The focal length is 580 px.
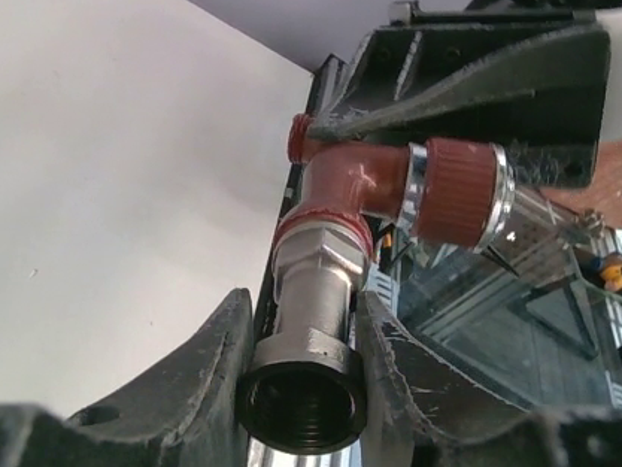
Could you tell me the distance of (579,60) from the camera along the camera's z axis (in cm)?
22.2

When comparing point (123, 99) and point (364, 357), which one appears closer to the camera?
point (364, 357)

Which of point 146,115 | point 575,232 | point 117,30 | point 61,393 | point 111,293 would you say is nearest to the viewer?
point 61,393

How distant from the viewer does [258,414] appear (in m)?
0.12

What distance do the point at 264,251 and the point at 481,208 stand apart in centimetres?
39.3

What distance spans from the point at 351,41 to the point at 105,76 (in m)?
0.37

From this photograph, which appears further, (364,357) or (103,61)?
(103,61)

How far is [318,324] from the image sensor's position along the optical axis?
0.12 meters

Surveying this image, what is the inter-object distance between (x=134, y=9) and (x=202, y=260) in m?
0.34

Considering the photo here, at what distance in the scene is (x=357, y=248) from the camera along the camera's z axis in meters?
0.15

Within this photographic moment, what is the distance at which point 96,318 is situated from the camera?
0.44 meters

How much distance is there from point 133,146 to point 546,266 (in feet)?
2.51

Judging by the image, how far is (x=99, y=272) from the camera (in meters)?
0.46

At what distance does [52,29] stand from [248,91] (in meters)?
0.22

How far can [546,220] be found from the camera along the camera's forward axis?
0.92 meters

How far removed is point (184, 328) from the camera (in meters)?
0.48

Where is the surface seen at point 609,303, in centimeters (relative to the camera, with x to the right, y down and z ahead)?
(43.7, 10.3, 84.6)

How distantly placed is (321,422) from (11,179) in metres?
0.43

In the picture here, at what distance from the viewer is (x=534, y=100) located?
241mm

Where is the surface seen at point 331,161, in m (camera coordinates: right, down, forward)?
(0.007, -0.023, 0.190)

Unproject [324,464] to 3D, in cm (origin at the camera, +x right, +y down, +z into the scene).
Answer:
(1.1, 18.7, 46.9)

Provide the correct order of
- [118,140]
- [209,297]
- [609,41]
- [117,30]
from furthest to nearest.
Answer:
1. [117,30]
2. [118,140]
3. [209,297]
4. [609,41]

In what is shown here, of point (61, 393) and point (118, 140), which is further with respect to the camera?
point (118, 140)
